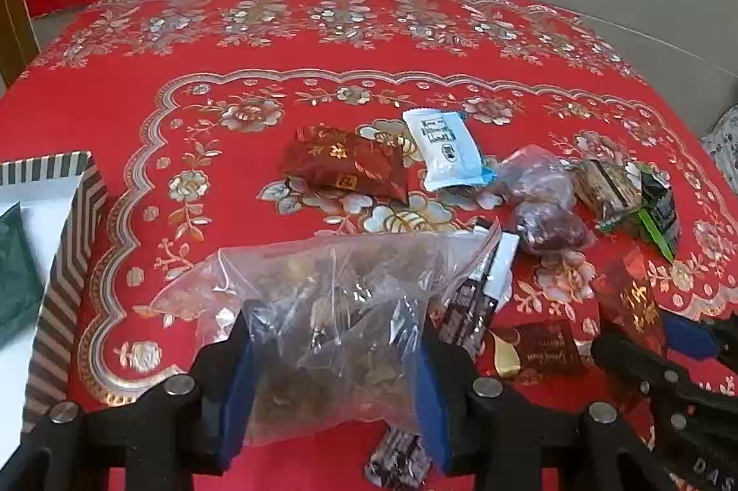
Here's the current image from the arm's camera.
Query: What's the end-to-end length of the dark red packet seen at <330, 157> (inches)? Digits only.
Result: 3.1
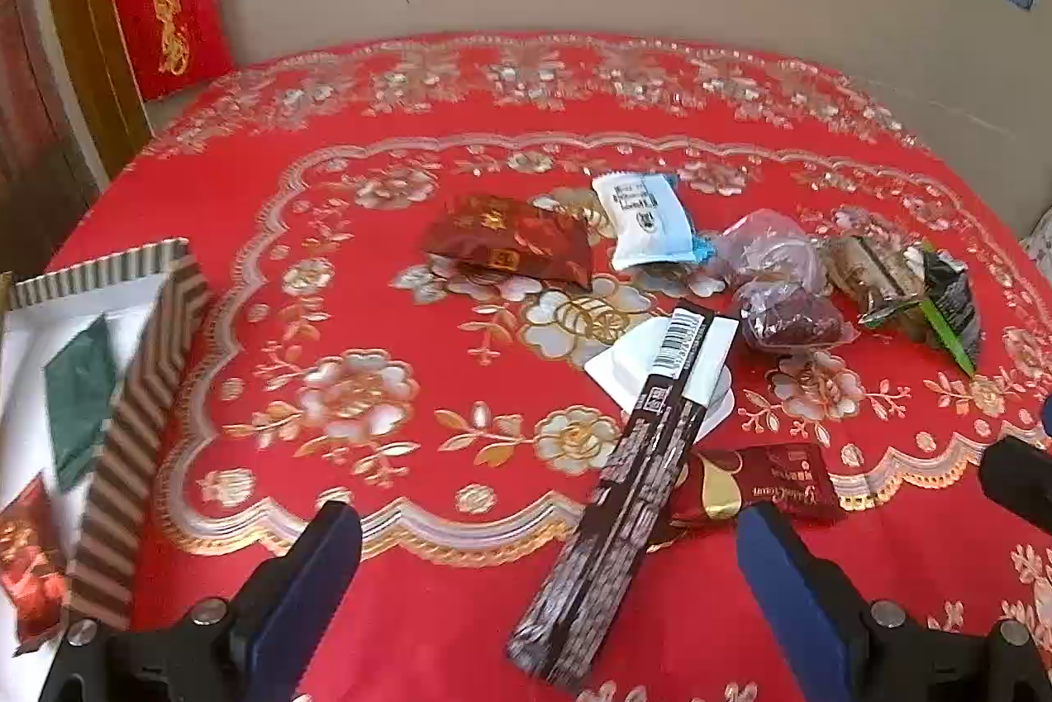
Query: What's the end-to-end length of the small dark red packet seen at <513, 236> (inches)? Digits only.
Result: 2.9
